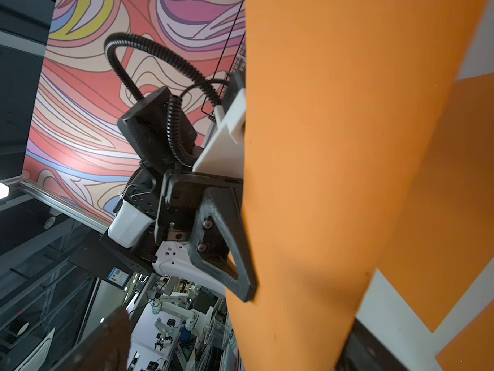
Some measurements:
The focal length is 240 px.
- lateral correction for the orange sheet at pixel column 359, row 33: right
